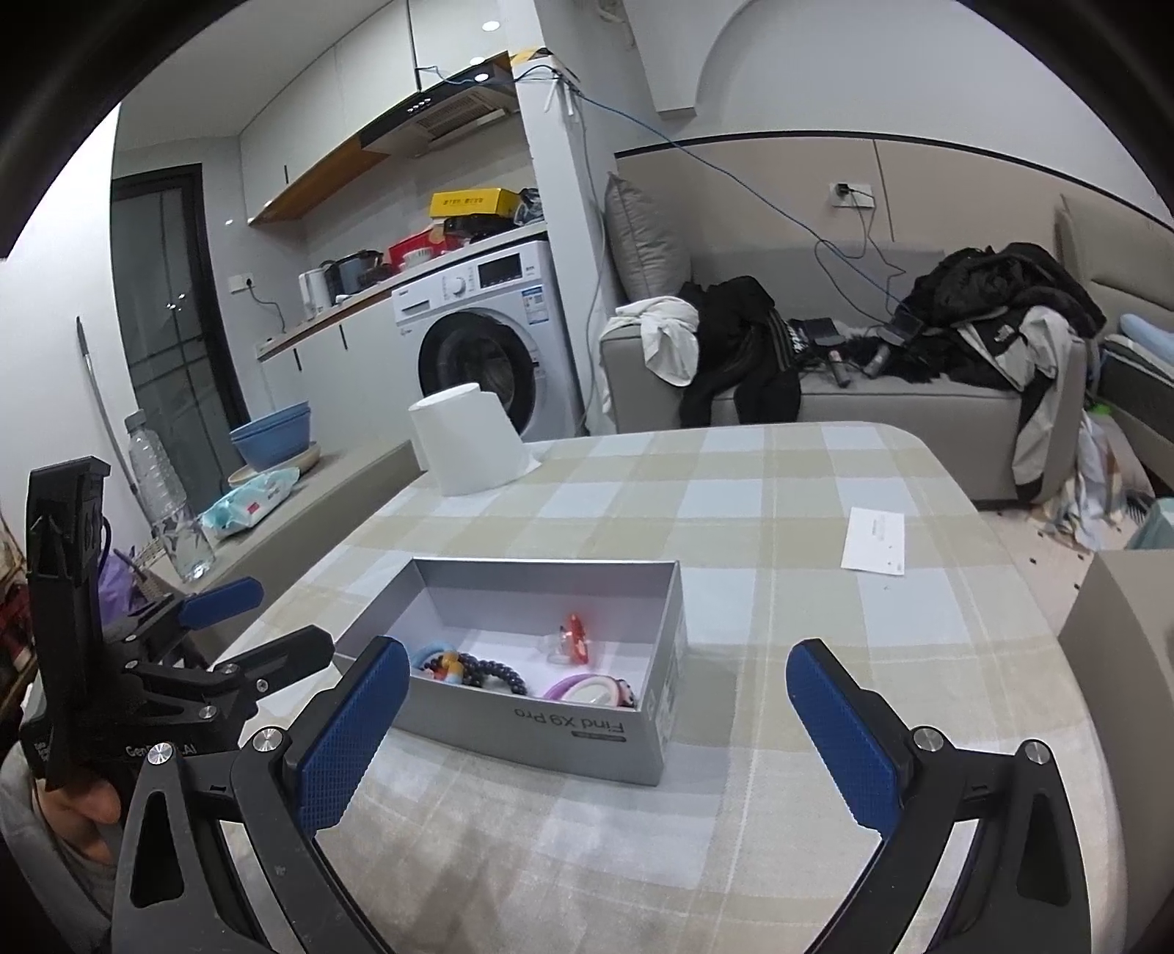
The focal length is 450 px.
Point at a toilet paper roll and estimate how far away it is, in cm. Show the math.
Pixel: (470, 445)
Opposite edges: (426, 461), (508, 418)
Apparent size = sqrt((508 - 426)^2 + (461 - 418)^2) = 93 px
Actual size: about 11.5 cm
Distance from the camera = focal length * actual size / apparent size = 450 * 11.5 / 93 = 55.6 cm
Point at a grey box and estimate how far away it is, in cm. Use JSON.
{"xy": [486, 607], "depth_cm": 29.3}
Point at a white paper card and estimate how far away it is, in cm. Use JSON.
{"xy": [874, 548], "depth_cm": 29.5}
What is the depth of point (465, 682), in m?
0.247
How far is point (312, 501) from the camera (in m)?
0.510
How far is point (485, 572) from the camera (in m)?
0.279
